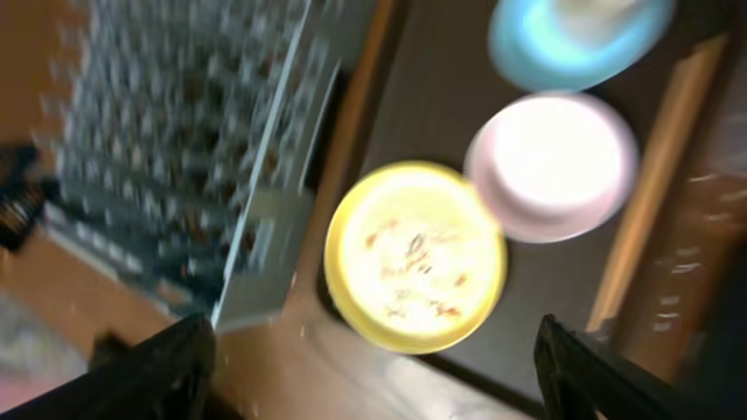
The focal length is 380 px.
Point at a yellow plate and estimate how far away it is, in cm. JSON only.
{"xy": [434, 184], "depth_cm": 38.3}
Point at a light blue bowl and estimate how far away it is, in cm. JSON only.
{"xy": [538, 57], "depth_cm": 34.2}
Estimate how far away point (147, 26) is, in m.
0.57
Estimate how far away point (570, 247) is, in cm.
33.6
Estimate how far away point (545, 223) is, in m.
0.33
